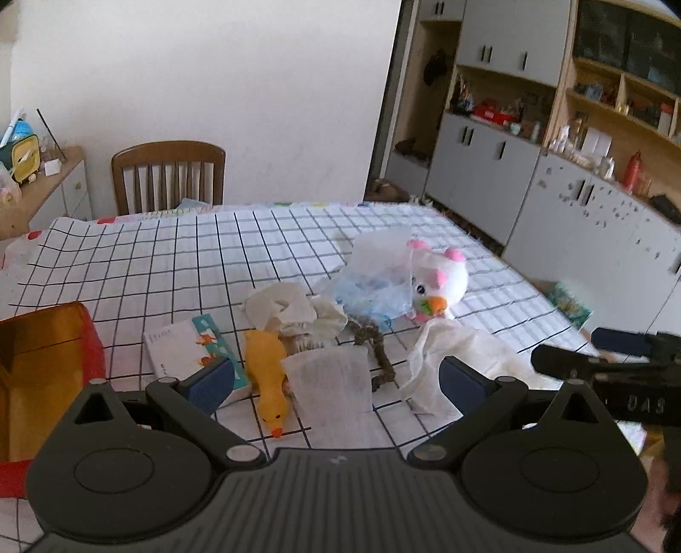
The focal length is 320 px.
Depth difference? the wooden chair at (167, 177) vs. the yellow rubber duck at (267, 374). [inches] Answer in JSON. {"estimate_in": 30.7}
How far would I have to move to get from the crumpled white rag at (289, 309) to the white cloth at (476, 347) in a straight line? [inches] Answer in JSON. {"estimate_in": 8.8}
Which is at less depth: the small white book at (187, 353) or the blue plastic bag at (375, 289)? Answer in JSON. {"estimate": "small white book"}
Which of the flat translucent pouch at (331, 383) or the crumpled white rag at (289, 309) is the shorter distance from the camera? Answer in JSON. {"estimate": "flat translucent pouch"}
Depth estimate for the white cloth at (476, 347), please. [inches] Answer in JSON. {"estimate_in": 13.7}
the camera and the checked tablecloth at (170, 264) less than 9.4 in apart? Answer in JSON. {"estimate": false}
Between the wooden chair at (167, 177) and the blue plastic bag at (375, 289), how far is it? [inches] Answer in JSON. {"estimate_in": 41.3}
